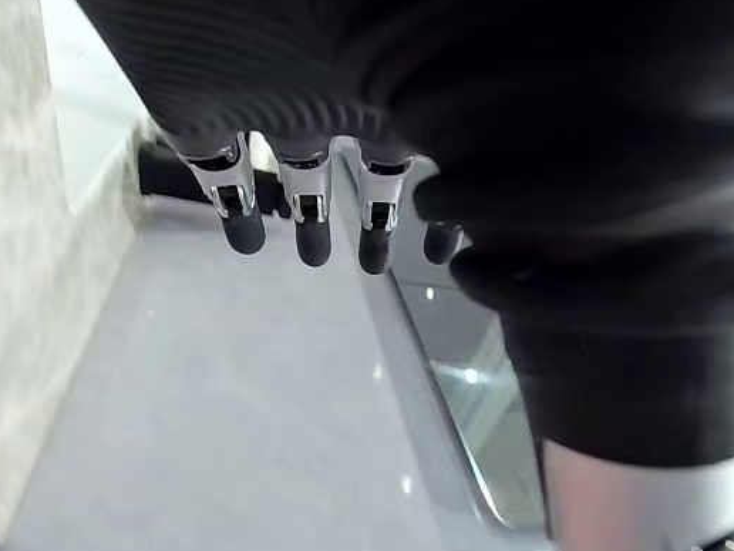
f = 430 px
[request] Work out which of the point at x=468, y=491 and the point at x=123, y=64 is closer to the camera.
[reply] the point at x=123, y=64
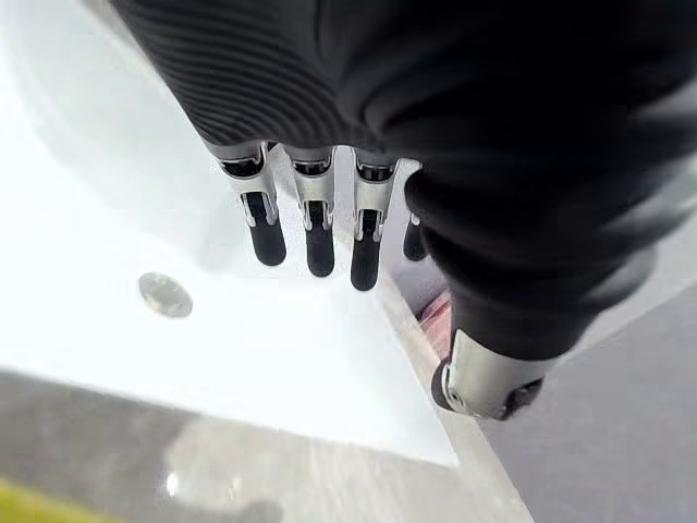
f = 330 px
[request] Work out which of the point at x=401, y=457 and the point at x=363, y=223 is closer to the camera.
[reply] the point at x=363, y=223
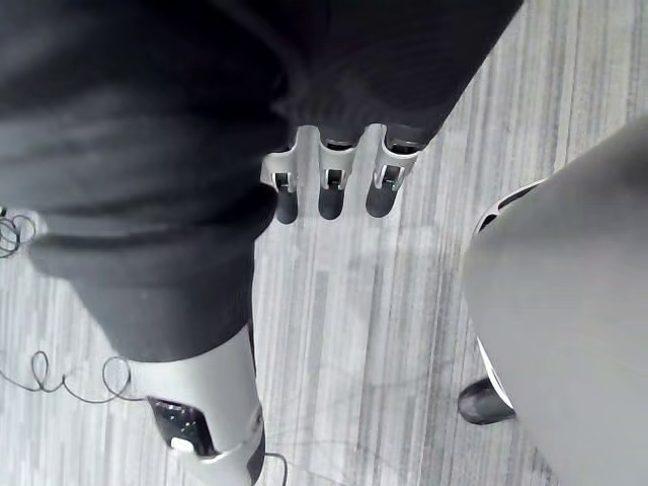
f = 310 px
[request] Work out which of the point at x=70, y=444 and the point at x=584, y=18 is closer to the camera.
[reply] the point at x=584, y=18
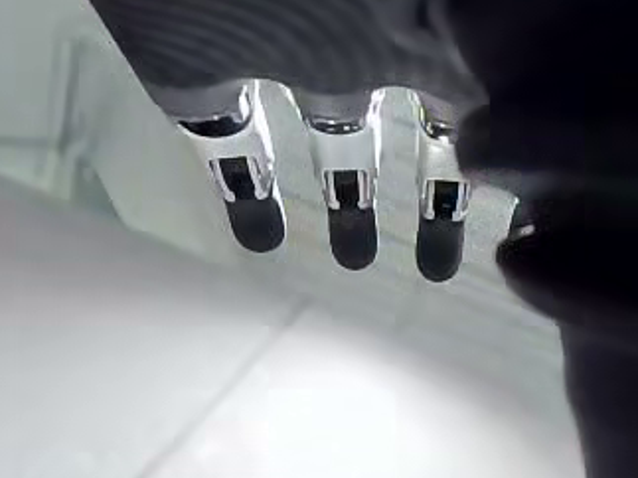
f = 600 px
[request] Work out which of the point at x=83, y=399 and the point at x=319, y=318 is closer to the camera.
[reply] the point at x=83, y=399
